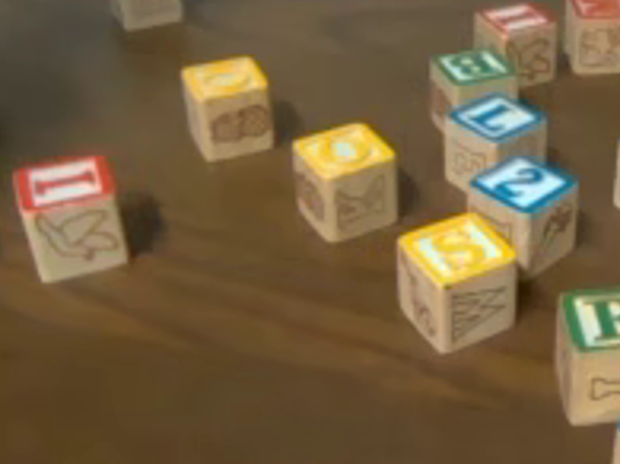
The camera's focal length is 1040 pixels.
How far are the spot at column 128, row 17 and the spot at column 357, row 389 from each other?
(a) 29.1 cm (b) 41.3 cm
(a) 29.1 cm
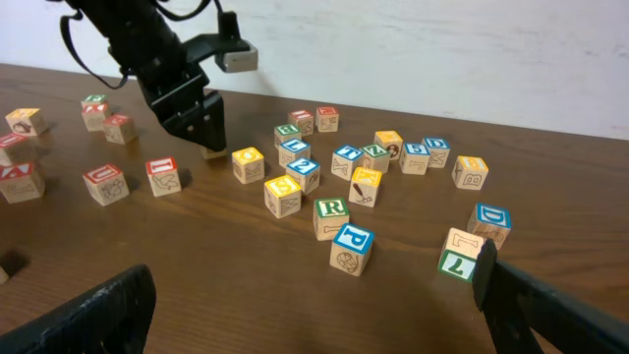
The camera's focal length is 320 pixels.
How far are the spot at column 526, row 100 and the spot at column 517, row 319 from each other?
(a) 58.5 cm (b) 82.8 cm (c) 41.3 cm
(a) 58.5 cm
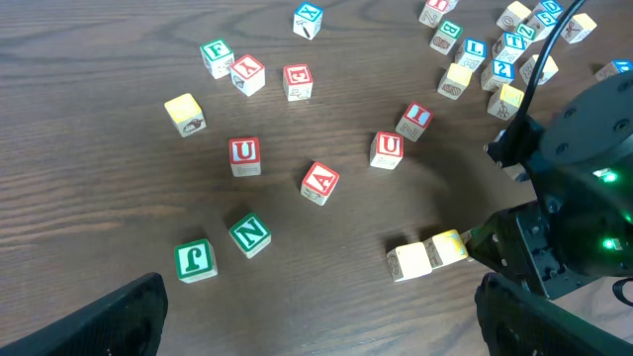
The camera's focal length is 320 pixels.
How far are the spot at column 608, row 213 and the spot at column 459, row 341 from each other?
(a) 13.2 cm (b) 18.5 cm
(b) 18.5 cm
